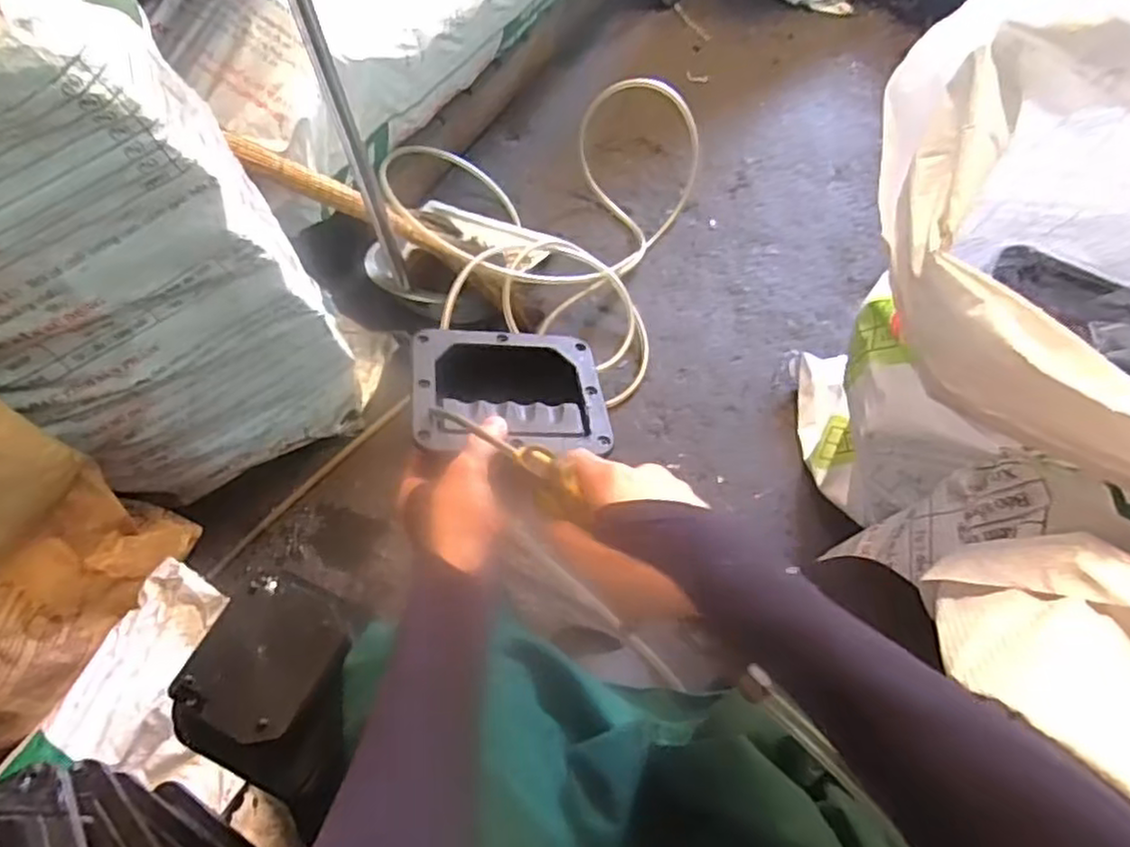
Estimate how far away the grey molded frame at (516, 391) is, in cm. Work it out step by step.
Opposite edges: (410, 395), (604, 397)
Actual size ≈ 15.0 cm
Size in the image = √((604 − 410)² + (397 − 395)²) = 194 px
Focal length ≈ 700 px
Depth = focal length × actual size / size in the image = 700 × 15.0 / 194 = 54.1 cm
